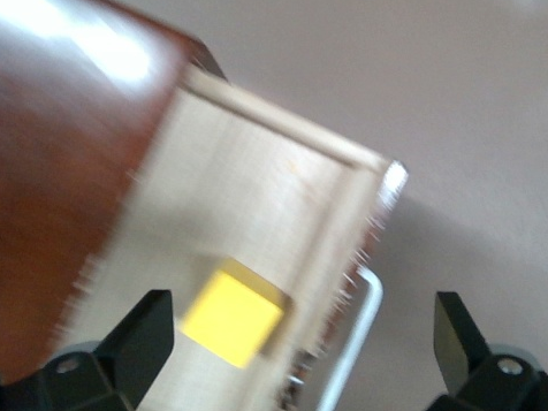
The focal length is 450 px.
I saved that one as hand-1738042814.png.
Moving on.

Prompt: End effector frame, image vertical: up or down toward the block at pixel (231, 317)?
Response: down

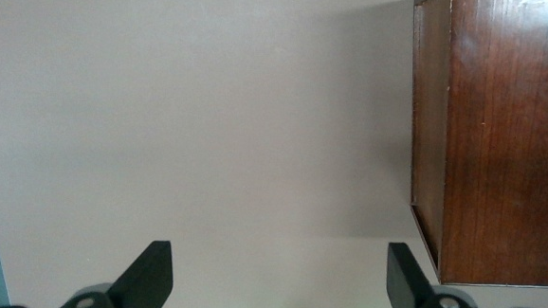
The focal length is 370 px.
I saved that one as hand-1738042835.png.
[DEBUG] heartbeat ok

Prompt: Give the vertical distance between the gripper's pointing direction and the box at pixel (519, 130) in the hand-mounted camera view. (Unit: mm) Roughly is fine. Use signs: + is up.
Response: 36

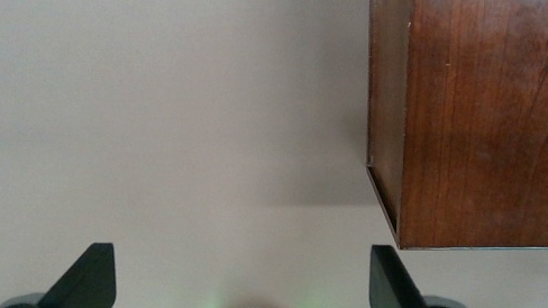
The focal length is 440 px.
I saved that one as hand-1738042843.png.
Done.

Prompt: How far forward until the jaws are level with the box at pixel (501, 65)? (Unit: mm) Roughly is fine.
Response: 240

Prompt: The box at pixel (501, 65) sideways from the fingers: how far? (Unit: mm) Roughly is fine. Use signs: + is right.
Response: 222

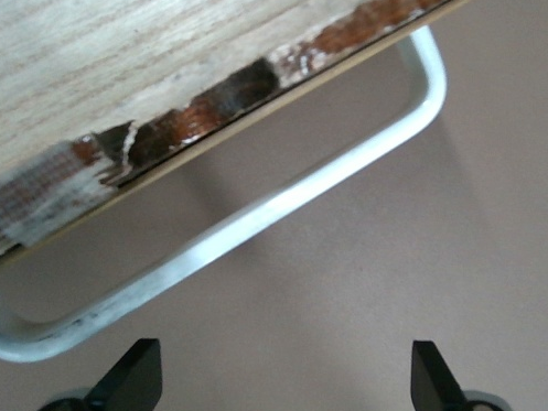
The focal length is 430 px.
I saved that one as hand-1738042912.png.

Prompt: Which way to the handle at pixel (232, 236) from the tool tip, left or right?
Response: left

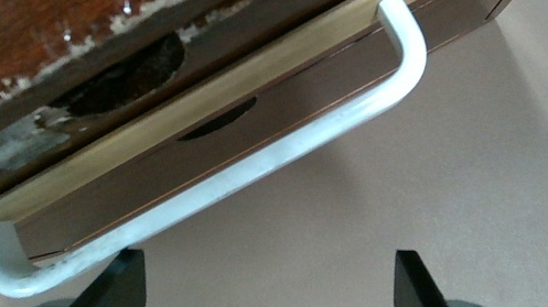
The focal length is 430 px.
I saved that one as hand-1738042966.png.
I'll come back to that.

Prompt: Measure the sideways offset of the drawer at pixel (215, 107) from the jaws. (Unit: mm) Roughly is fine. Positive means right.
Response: -18

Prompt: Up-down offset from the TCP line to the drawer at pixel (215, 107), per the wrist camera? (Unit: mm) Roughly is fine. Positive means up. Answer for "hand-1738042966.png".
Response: 64

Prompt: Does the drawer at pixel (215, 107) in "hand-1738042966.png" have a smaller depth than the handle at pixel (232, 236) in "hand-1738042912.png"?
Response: No.

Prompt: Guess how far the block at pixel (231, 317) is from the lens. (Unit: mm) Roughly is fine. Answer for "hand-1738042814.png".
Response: 304

